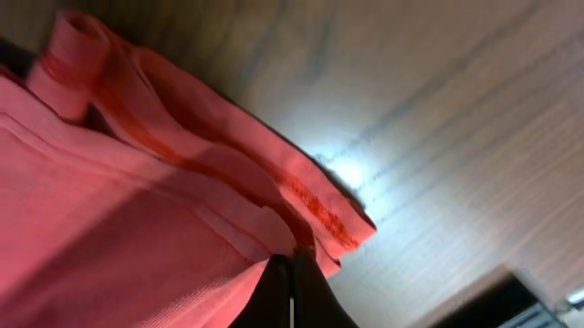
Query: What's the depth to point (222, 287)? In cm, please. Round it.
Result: approximately 14 centimetres
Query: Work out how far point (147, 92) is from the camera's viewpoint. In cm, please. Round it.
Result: approximately 11 centimetres
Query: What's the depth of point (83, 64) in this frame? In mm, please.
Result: approximately 98 millimetres
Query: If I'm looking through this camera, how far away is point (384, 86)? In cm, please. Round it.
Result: approximately 13 centimetres
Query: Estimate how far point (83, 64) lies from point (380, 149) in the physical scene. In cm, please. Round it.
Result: approximately 12 centimetres
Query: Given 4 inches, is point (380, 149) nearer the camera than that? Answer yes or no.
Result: no
